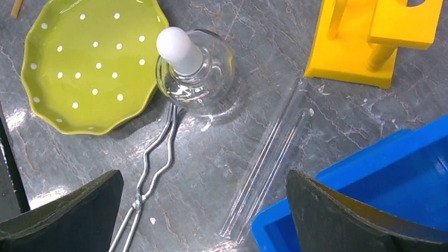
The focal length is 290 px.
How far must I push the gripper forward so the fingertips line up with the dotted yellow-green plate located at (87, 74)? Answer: 20.9 centimetres
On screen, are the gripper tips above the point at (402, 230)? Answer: Yes
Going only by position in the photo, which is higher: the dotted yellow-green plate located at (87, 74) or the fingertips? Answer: The dotted yellow-green plate located at (87, 74)
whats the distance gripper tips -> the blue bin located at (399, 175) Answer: 21.0 centimetres
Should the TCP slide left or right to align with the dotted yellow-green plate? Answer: Left
